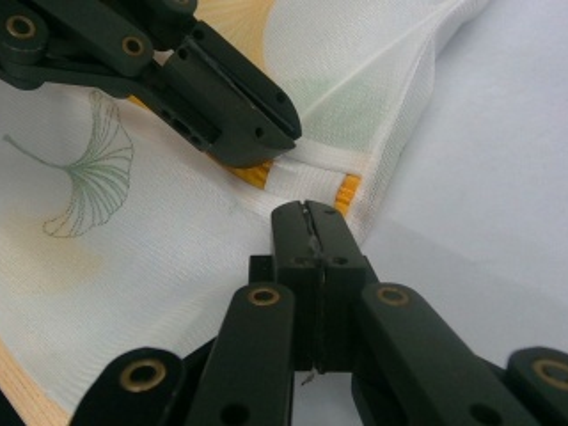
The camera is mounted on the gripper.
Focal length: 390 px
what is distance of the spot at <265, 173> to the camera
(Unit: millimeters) 141
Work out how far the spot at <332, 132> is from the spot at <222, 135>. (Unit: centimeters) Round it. 4
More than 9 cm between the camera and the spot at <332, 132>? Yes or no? yes
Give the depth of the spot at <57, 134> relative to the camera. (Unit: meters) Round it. 0.17
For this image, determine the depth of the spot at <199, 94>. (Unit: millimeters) 115
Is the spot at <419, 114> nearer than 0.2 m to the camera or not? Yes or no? yes
